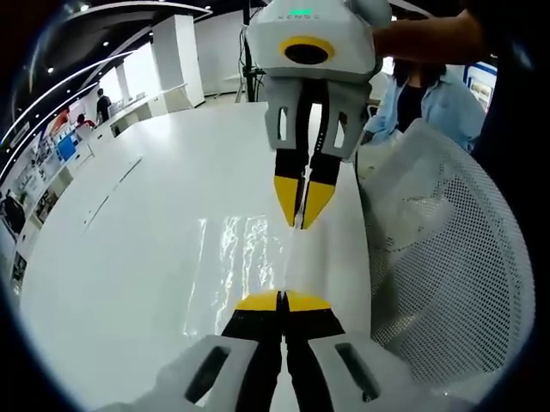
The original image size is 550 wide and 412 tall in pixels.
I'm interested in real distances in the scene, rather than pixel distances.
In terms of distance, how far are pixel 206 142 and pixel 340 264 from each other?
0.438 meters

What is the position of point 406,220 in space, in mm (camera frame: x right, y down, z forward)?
(168, 19, 200)

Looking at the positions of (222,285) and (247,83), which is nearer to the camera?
(222,285)

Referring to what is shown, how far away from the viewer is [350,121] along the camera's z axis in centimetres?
11.6

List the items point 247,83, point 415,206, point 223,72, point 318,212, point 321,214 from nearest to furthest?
point 318,212
point 415,206
point 321,214
point 247,83
point 223,72

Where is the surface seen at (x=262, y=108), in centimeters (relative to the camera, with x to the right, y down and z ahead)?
(-6.8, -38.0, 63.5)

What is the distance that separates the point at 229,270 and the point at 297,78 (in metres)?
0.211

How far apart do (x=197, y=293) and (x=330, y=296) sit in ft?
0.506

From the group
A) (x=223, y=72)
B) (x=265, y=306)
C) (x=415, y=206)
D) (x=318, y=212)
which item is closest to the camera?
(x=265, y=306)

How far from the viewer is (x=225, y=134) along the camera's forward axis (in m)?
0.475

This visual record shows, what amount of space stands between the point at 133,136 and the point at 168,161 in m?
0.543

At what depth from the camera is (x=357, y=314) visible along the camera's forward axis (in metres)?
0.160

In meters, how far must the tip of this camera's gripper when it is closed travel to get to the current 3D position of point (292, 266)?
0.088

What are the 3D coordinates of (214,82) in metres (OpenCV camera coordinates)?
(-1.576, -2.966, 3.435)

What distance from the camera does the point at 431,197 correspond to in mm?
168

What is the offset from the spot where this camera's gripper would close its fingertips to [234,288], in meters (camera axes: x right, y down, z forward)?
(-0.050, 0.044, 0.065)

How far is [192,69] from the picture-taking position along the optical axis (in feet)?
8.554

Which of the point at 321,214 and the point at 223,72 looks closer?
the point at 321,214

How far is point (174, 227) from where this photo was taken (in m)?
0.253

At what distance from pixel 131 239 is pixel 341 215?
352mm

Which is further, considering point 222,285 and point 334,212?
point 334,212

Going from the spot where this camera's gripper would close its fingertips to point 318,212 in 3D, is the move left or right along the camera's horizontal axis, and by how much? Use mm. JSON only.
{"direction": "right", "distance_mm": 35}

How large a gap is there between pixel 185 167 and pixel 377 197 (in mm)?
392

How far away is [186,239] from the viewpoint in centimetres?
23.7

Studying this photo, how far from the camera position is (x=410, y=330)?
0.123 metres

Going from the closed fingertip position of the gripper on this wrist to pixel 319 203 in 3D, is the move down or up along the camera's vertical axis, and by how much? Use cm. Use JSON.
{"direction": "up", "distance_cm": 5.2}

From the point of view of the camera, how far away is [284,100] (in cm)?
12.3
